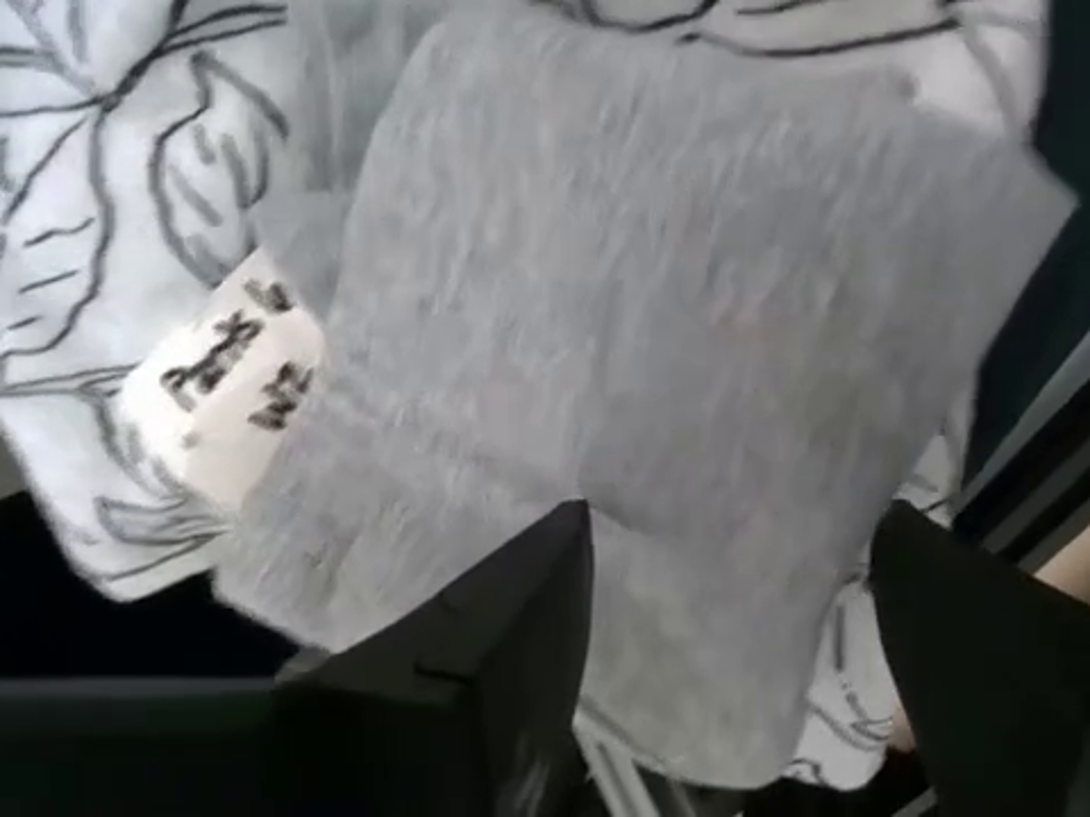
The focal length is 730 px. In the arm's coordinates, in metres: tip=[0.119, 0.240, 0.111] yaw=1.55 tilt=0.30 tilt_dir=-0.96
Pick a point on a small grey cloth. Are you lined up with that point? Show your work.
Small grey cloth: at (657, 341)
Going straight down, the gripper lands at: (739, 483)
Error right in the picture ≈ -0.016 m
Error up in the picture ≈ 0.020 m
Picture right, in the arm's axes = (cos(yaw), sin(yaw)) = (cos(1.55), sin(1.55)) = (0.021, 1.000)
Picture up, in the arm's axes = (-sin(yaw), cos(yaw)) = (-1.000, 0.021)
Move = error right × picture right + error up × picture up = -0.016 × (0.021, 1.000) + 0.020 × (-1.000, 0.021) = (-0.020, -0.016) m
Target = tip + move = (0.119, 0.240) + (-0.020, -0.016) = (0.099, 0.224) m
Length of the move = √((-0.020)² + (-0.016)²) = 0.026 m
Lined up (within 0.02 m)? 0.026 ≥ 0.02, so no
